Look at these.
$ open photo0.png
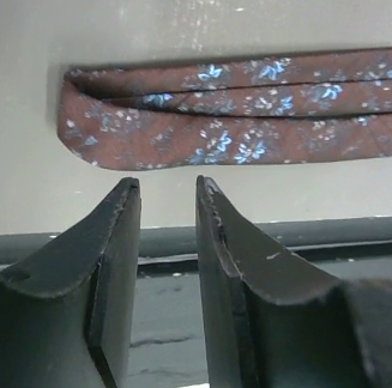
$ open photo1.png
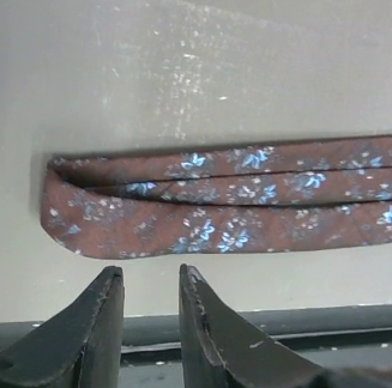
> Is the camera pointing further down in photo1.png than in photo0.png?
No.
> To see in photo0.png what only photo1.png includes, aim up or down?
Up.
